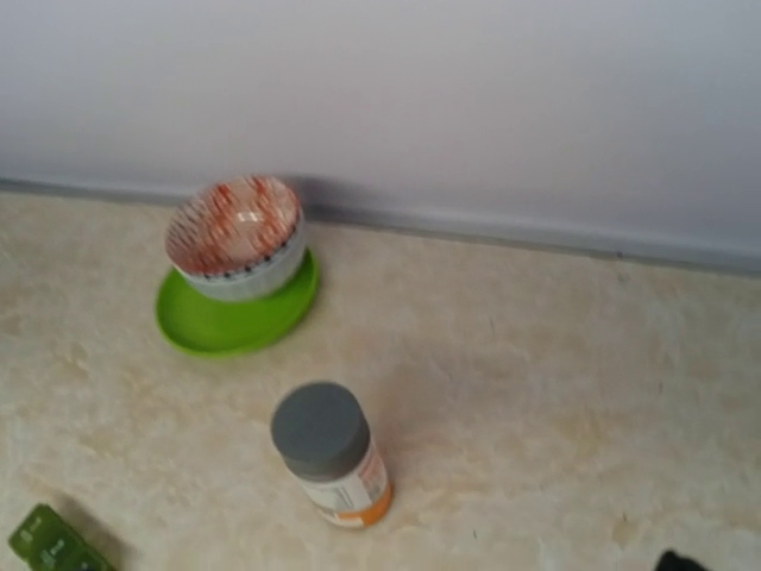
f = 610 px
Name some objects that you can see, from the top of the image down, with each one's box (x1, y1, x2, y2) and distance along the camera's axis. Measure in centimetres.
- red and white bowl: [165, 176, 307, 301], 54.6 cm
- green plate: [156, 250, 319, 357], 52.6 cm
- bottle with gray lid: [271, 381, 391, 528], 32.0 cm
- green plastic block: [8, 504, 115, 571], 38.7 cm

